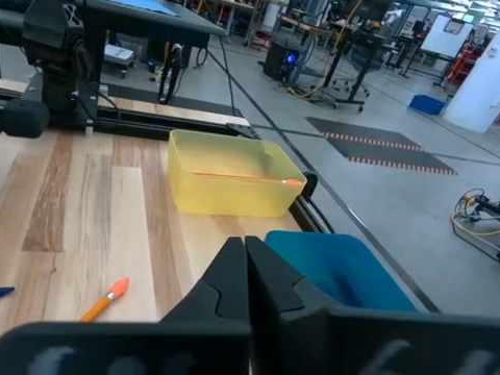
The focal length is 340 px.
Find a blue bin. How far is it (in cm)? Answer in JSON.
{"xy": [428, 104], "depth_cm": 540.5}
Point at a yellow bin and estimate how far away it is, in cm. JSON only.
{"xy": [247, 168], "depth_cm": 58.2}
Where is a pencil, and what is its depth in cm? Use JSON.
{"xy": [118, 290], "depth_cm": 31.9}
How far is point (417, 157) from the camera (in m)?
3.620
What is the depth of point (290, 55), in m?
4.652
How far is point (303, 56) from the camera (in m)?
4.573
